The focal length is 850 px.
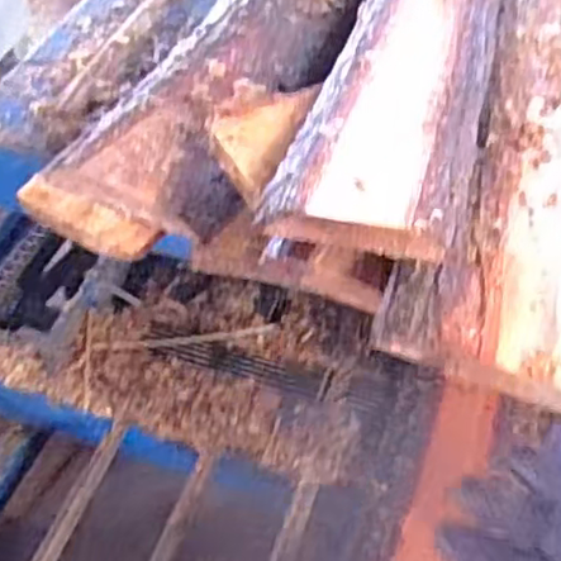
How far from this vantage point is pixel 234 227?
21.94 inches

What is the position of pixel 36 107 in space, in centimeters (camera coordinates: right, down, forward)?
(-19.9, -14.1, 68.2)

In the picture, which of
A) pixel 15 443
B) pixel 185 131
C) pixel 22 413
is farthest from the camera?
pixel 15 443

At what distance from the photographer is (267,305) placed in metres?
0.721

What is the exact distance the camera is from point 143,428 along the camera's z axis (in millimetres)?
637

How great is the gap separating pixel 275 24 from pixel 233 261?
0.252 m

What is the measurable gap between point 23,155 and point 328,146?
27.7cm

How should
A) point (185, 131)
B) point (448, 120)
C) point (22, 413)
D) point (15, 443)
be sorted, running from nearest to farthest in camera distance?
point (448, 120), point (185, 131), point (22, 413), point (15, 443)

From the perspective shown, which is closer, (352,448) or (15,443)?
(352,448)

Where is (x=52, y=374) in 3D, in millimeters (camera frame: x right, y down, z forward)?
(-180, 74, 671)

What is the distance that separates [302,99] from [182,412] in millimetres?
246

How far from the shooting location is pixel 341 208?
46.1 cm

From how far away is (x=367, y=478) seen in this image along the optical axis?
1.969ft

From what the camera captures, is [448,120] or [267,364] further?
[267,364]

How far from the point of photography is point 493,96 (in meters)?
0.575

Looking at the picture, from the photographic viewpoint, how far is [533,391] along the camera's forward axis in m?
0.435

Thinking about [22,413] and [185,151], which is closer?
[185,151]

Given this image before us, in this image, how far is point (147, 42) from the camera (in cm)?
74.5

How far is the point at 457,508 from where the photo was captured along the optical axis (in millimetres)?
455

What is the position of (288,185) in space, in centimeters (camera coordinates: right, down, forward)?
(0.4, -5.4, 48.1)

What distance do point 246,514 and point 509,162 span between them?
1.118 feet

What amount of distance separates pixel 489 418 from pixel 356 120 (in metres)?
0.240

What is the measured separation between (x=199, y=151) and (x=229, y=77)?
8.9 cm
